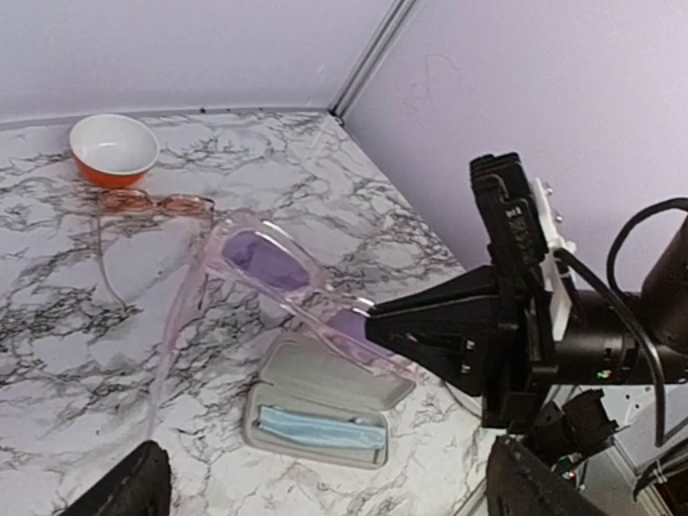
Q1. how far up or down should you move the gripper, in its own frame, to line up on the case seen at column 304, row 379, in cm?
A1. Down: 24 cm

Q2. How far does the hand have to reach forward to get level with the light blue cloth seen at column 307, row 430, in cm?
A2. 25 cm

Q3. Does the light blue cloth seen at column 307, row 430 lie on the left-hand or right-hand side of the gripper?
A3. Left

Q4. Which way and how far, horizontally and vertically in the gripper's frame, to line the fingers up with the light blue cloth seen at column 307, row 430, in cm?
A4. Left: 2 cm; down: 28 cm

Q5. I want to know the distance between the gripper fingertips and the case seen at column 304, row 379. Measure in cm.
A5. 38 cm

